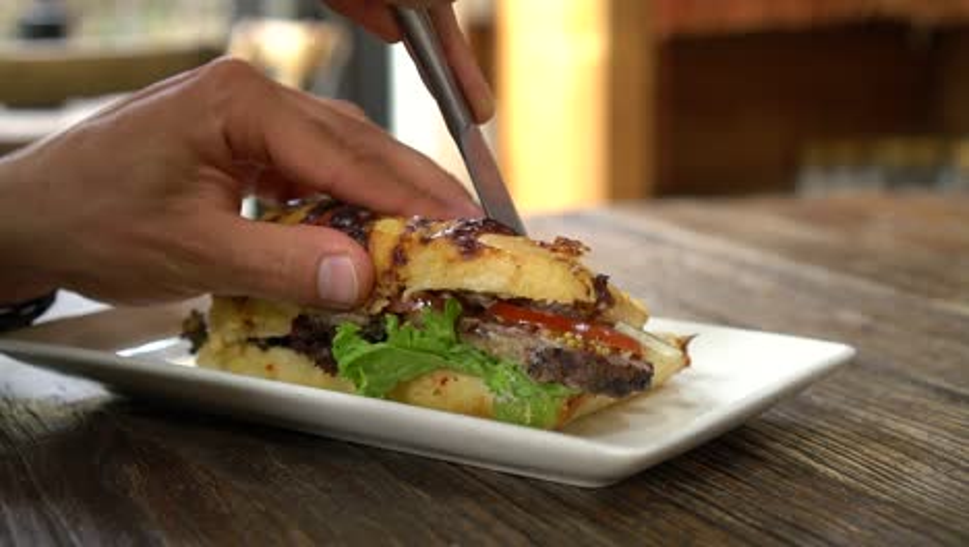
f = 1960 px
1. how long the sandwich is, in inches? No need to be exact. Number only.
7
2. For this image, determine the depth of the toasted bun top. [inches] No need to be exact. Number only.
26
3. Please give distance of the knife at (458,117) from the green lettuce leaf at (442,355). [inches] No need to be exact. Number only.
5
